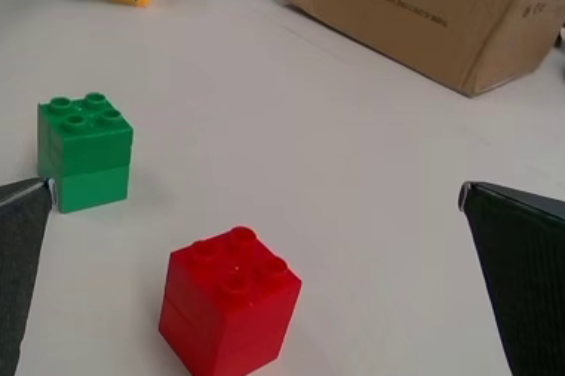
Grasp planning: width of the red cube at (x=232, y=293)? 1.8 inches
